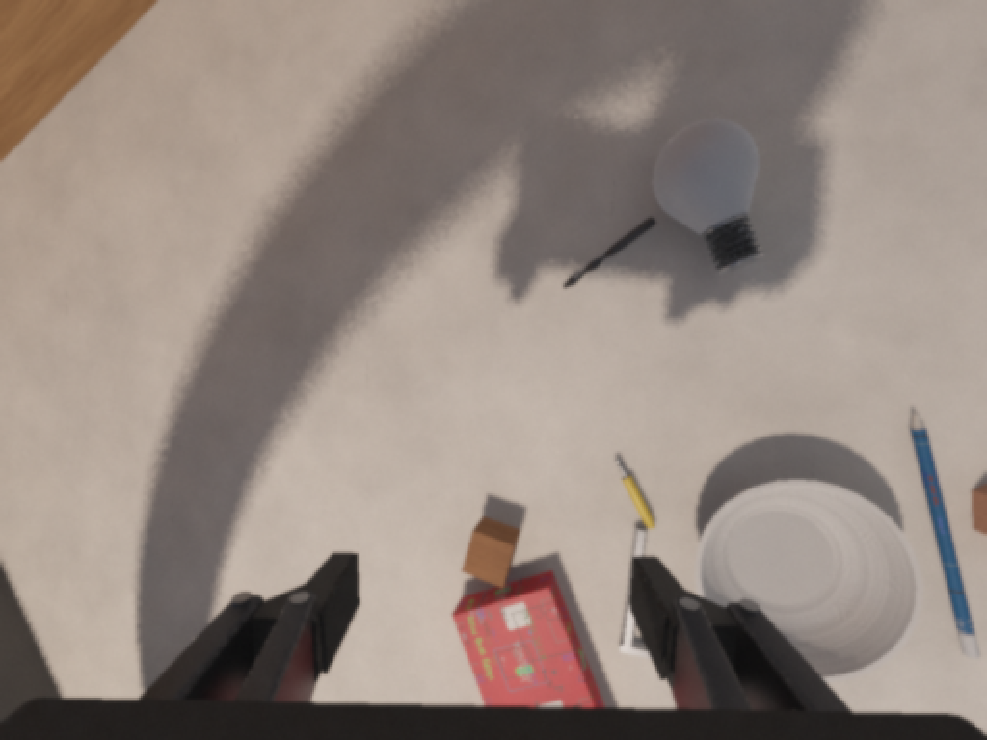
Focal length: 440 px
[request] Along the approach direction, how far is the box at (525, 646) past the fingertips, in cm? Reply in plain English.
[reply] About 12.7 cm.
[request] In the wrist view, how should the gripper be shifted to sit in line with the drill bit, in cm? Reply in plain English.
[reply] Translate 7.6 cm to the right and 12.3 cm up.
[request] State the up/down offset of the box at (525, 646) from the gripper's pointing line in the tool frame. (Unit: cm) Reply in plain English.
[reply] Jog 13.1 cm down.
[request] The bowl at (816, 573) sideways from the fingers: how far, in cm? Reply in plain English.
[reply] My estimate is 19.4 cm to the right.
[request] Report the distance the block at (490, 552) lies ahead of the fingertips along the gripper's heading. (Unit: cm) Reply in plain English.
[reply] 13.6 cm along the approach axis.
